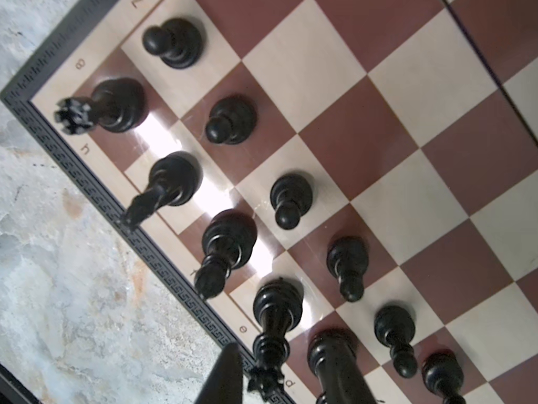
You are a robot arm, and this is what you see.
1. Would the slim black plastic chessman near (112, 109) appear on the left or right if this photo were shown unmirrored?
left
2. If this photo were printed on thin paper and viewed from the back against a light, which side would the board near (487, 28) be on, right or left?
left
3. In a left-to-right scan of the image, is the slim black plastic chessman met after or before the midpoint?
before
4. Which way should a virtual pan shift the view, right or left, so that the board near (487, 28) drifts toward the edge?
left
